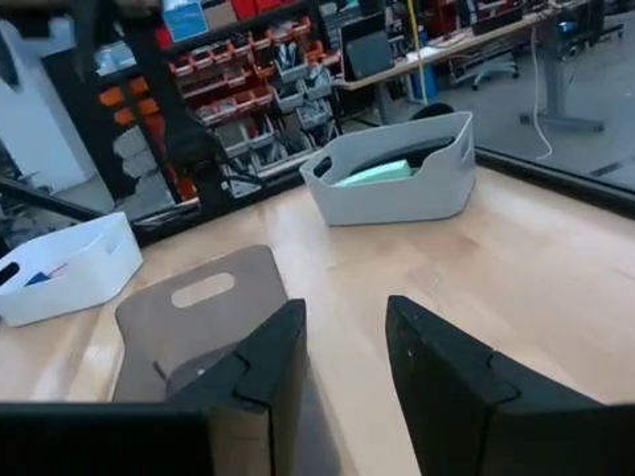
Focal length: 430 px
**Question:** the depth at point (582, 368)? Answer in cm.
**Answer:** 26.2cm

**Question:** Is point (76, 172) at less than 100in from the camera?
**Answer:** no

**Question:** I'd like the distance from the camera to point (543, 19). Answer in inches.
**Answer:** 102.6in

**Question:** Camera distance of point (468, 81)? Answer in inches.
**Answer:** 193.7in

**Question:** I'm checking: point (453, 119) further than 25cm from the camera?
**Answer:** yes

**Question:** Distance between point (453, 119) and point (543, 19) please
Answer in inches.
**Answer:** 104.4in

